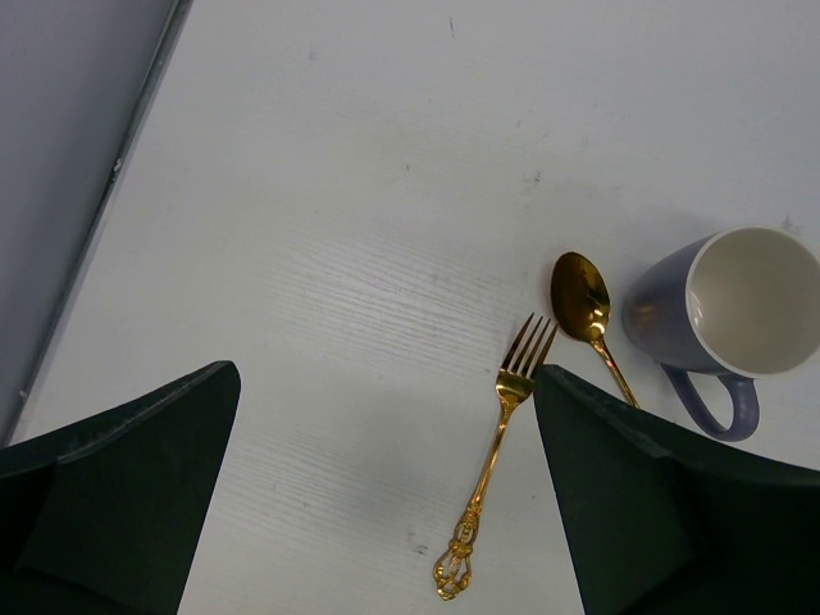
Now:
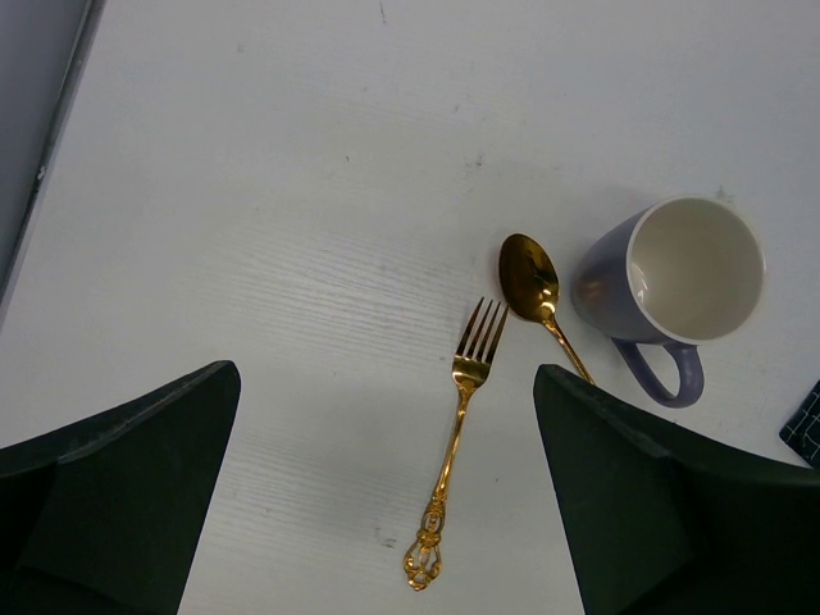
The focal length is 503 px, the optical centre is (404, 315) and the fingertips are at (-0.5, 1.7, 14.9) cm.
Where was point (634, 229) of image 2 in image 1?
[696, 256]
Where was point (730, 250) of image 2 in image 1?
[797, 284]
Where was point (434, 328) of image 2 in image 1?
[481, 340]
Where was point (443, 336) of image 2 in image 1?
[490, 348]
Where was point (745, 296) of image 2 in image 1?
[809, 333]
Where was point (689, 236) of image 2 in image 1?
[753, 266]
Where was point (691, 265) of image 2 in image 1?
[752, 297]
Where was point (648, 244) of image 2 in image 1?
[710, 271]
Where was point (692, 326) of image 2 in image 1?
[750, 358]
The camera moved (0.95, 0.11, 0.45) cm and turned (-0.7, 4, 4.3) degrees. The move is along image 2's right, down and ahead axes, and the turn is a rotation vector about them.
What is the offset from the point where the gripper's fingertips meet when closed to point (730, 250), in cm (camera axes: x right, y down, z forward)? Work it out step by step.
Match in image 1: (797, 284)
Lens distortion: small, but the shift is too small to rely on once the turn is undone
Estimated depth: about 28.0 cm
Right of the camera: about 18.4 cm
Down from the camera: about -3.7 cm
From the fingertips = (right, down, depth) - fingertips = (18.4, -3.7, 28.0) - (-0.5, 1.7, 14.9) = (18.9, -5.4, 13.1) cm
Between the fingers? no
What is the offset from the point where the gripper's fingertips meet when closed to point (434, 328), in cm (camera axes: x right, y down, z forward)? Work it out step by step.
Match in image 1: (481, 340)
Lens distortion: small
Corrected for the turn = (481, 340) rotated by (0.7, -4, -4.3) degrees = (447, 329)
Shift in x = 447 - 434 = 13 px
Pixels from centre = 447 - 404 = 43 px
Depth = (focal length * move right - pixels from centre * move ahead) / shift = (503 * 0.95 - 43 * 0.45) / 13 = (477.85 - 19.35) / 13 = 458.5 / 13 = 35.3 cm
Right of the camera = (x - centre x) * depth / focal length = (434 - 404) * 35.3 / 503 = 2.1 cm
Down from the camera = (y - centre y) * depth / focal length = (328 - 315) * 35.3 / 503 = 0.9 cm
From the fingertips = (right, down, depth) - fingertips = (2.1, 0.9, 35.3) - (-0.5, 1.7, 14.9) = (2.6, -0.8, 20.4) cm
Between the fingers? no
